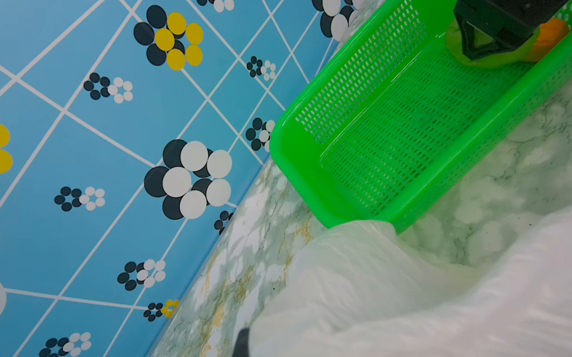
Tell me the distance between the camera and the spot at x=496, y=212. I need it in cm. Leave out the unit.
34.9
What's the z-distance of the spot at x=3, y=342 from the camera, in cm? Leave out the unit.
42.6
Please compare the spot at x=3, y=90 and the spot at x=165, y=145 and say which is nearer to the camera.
spot at x=3, y=90
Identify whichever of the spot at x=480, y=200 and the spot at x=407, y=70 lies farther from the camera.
spot at x=407, y=70
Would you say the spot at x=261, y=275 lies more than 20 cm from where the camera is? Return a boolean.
True
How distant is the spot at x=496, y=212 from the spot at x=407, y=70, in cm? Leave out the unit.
26.1
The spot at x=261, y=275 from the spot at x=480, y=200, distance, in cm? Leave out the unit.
30.8
